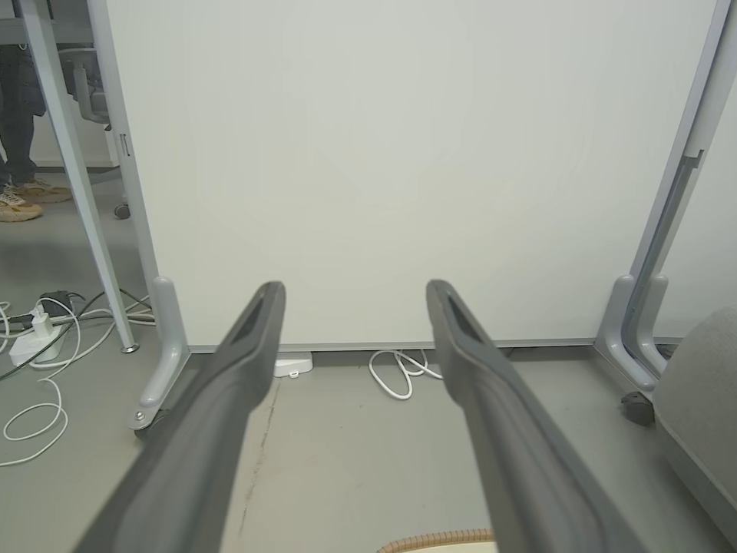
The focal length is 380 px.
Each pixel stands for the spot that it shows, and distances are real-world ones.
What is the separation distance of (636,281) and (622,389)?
24.0 centimetres

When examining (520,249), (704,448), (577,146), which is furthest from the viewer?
(520,249)

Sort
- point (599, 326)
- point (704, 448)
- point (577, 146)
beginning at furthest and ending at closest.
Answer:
point (599, 326) > point (577, 146) > point (704, 448)

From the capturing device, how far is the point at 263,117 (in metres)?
0.606

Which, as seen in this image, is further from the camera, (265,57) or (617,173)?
(617,173)

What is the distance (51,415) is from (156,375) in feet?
0.765

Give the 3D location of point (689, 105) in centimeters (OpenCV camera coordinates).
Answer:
(56.9, -30.2, 63.4)

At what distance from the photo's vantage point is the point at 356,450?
678mm

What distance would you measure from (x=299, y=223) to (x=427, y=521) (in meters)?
0.531

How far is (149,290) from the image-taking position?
73.5cm

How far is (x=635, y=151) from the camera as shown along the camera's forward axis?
0.666 metres

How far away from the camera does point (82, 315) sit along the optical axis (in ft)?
3.326

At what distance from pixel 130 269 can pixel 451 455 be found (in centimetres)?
121.5

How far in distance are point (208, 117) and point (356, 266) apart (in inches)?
14.42

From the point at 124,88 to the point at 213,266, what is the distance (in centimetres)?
32.8

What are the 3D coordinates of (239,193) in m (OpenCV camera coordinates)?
(-0.229, -0.147, 0.661)

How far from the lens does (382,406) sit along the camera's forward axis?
2.524ft

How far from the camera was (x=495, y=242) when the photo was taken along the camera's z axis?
73.3 cm

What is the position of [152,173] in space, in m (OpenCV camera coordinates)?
(-0.373, -0.177, 0.637)

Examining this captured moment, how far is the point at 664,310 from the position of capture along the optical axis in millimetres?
837

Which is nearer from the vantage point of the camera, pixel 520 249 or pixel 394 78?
pixel 394 78

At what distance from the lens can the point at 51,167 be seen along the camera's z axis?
7.217ft

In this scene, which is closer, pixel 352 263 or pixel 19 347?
pixel 352 263
